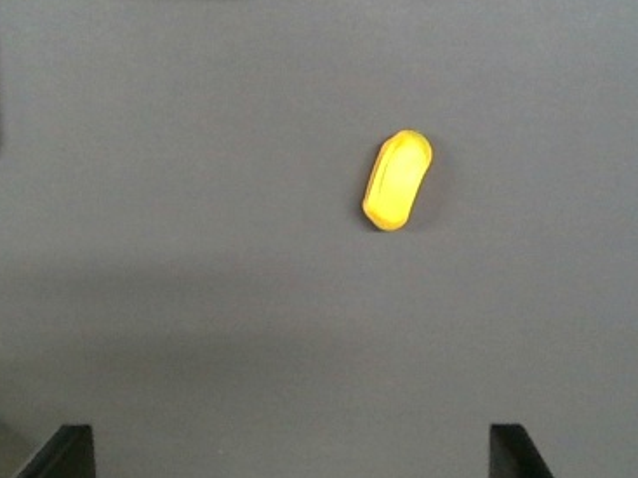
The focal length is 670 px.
**Question:** How far into the scene is the surface at [612, 132], counting from the camera? Use centimetres. Answer in a sentence.
**Answer:** From the viewpoint of this photo, the surface at [612, 132] is 56.5 centimetres away.

**Question:** Is the surface at [58, 306] out past 29 centimetres from the camera?
**Answer:** yep

**Question:** Tell which is farther away: the surface at [268, 475] or the surface at [536, 58]. Answer in a sentence.
**Answer:** Comparing how far the surface at [268, 475] and the surface at [536, 58] are from the camera, the farther is the surface at [268, 475].

**Question:** Compute the depth of the surface at [122, 346] in camera coordinates. Use centimetres. Answer in a sentence.
**Answer:** The distance from the camera to the surface at [122, 346] is 61.9 centimetres.

**Question:** Please verify whether the lens is less than 40 centimetres from the surface at [558, 160].
**Answer:** nope

